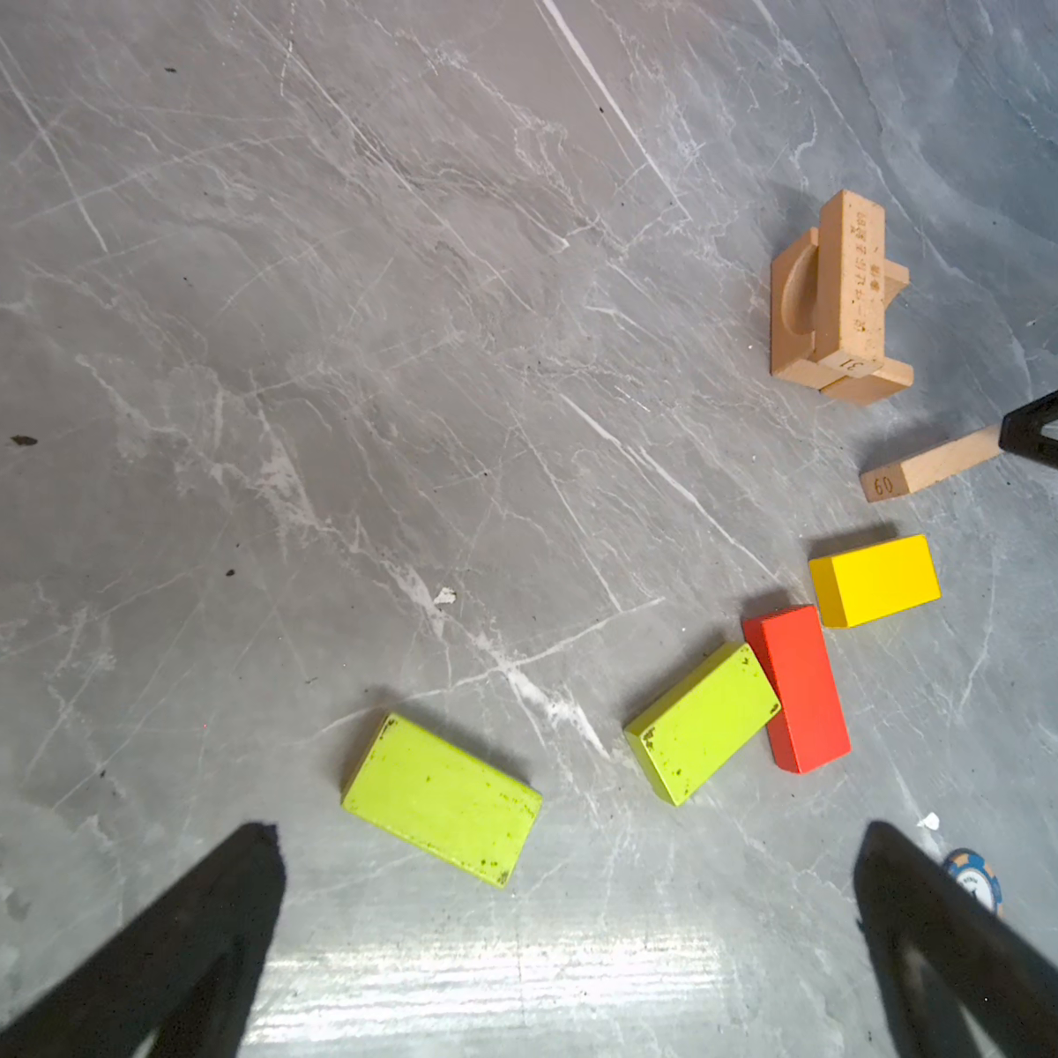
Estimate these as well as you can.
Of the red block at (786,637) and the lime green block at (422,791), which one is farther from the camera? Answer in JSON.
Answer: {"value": "red block"}
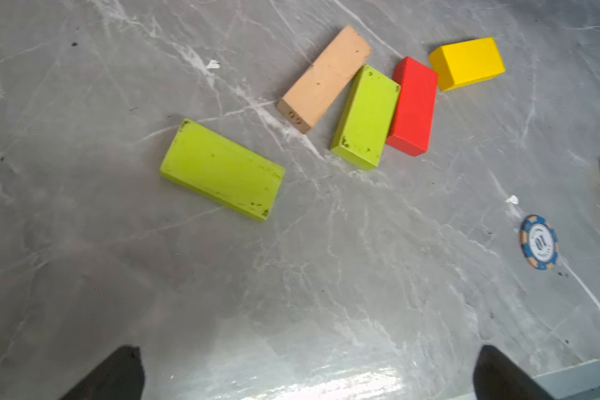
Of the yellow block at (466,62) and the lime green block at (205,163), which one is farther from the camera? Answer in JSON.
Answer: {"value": "yellow block"}
